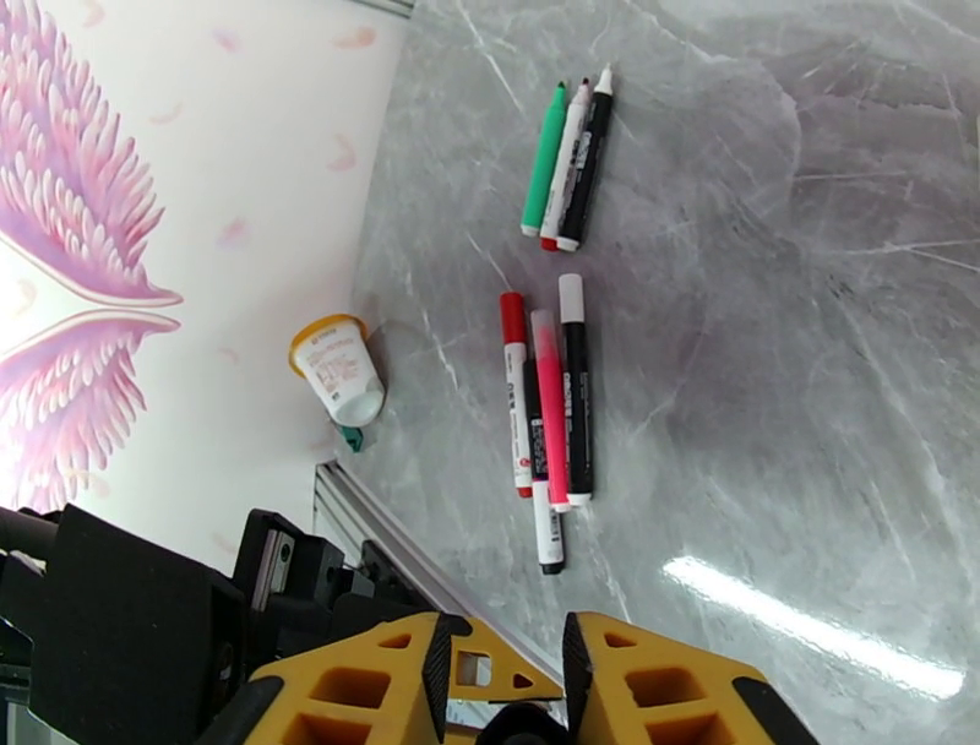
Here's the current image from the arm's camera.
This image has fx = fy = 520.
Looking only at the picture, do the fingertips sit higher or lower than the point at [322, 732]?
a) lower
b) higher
b
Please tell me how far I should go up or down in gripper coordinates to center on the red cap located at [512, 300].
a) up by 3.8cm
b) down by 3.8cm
b
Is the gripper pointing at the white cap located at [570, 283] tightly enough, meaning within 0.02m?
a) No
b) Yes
a
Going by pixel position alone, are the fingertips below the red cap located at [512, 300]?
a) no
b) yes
b
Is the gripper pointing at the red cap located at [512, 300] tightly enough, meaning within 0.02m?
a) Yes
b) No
b
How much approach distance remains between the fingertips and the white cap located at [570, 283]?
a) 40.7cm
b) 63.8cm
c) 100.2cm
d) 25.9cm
d
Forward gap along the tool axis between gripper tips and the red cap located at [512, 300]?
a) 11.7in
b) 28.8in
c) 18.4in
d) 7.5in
a
